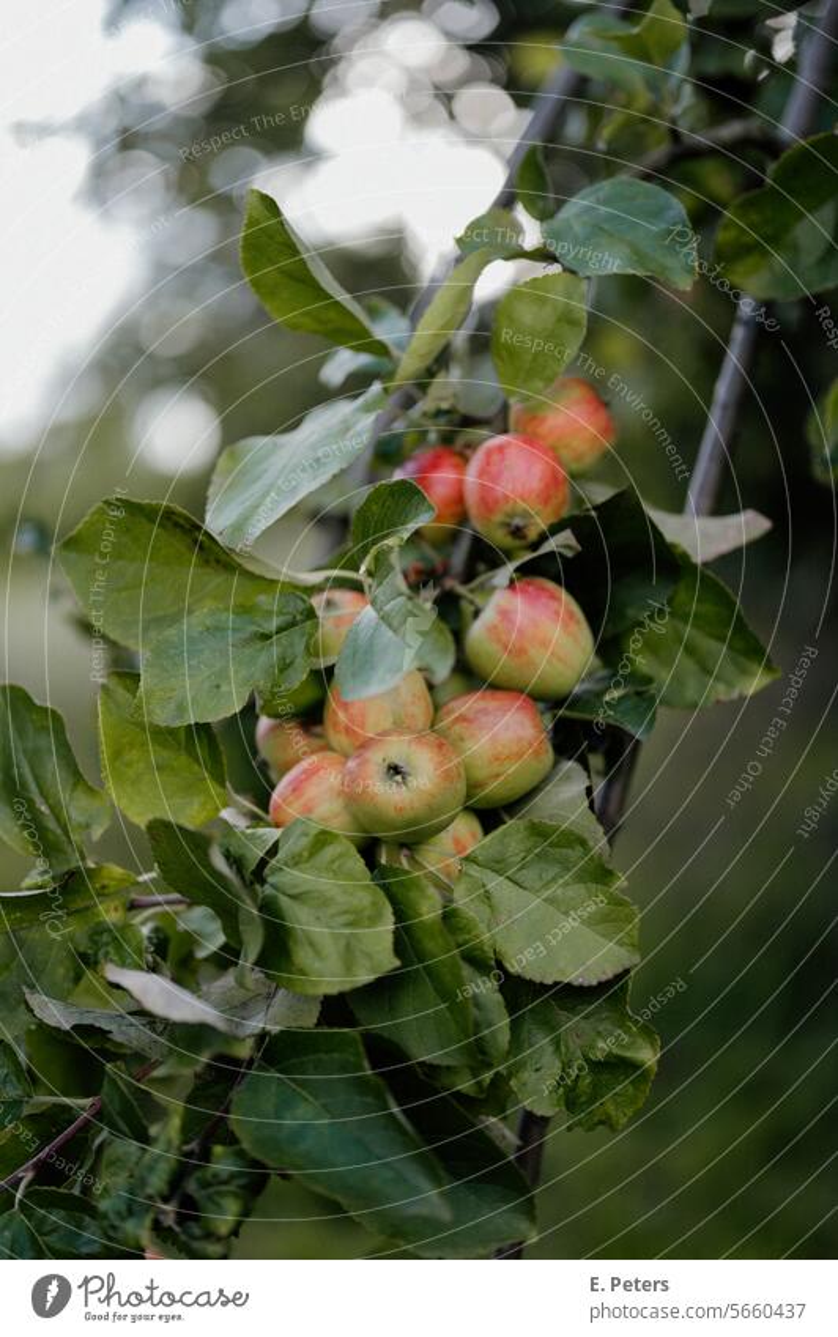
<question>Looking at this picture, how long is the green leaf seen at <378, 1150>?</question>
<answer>10.1 cm</answer>
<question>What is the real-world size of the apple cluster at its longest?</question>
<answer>17.7 cm</answer>
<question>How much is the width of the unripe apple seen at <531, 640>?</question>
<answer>4.4 cm</answer>
